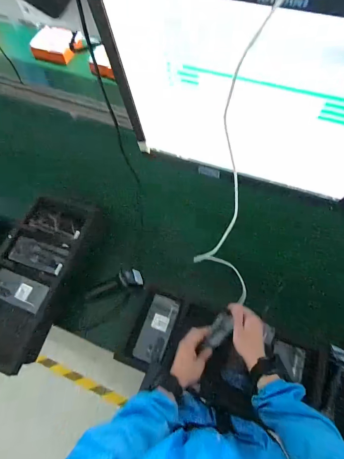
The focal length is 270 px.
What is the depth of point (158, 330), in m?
0.716
